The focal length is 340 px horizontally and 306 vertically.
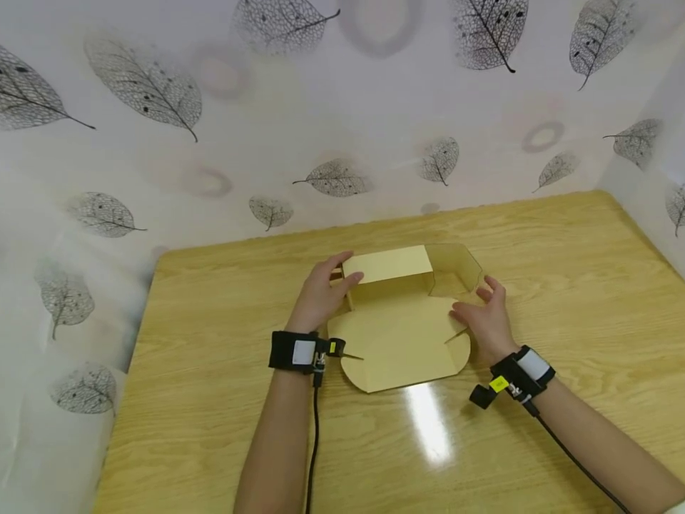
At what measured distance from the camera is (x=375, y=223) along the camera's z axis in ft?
2.40

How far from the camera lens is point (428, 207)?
71.2 centimetres

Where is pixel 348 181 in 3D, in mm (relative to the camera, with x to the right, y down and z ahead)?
(12, -153, 619)

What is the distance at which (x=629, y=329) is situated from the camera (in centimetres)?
51.2

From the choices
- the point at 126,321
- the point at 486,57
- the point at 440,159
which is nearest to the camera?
the point at 486,57

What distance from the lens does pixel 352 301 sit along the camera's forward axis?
0.60 m

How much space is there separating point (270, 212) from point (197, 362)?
0.31m

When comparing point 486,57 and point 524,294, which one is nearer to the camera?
point 486,57

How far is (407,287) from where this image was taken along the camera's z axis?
0.61m

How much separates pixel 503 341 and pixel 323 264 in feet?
0.94

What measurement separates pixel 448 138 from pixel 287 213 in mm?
335

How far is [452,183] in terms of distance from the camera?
0.64 metres

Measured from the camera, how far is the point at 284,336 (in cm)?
45.4

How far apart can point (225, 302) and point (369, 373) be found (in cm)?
30.0

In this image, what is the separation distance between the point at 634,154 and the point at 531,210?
0.22 metres

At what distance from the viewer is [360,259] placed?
0.56 meters

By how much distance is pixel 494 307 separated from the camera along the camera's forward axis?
477mm

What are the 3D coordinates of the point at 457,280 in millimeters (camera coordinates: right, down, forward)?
(216, 48, 611)

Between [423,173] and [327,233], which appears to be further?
[327,233]

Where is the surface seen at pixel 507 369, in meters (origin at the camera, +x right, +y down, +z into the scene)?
(0.217, 0.166, 0.422)

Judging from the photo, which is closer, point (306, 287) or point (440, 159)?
point (306, 287)

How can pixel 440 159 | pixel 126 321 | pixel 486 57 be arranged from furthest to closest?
1. pixel 126 321
2. pixel 440 159
3. pixel 486 57

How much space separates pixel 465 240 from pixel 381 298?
0.22 metres
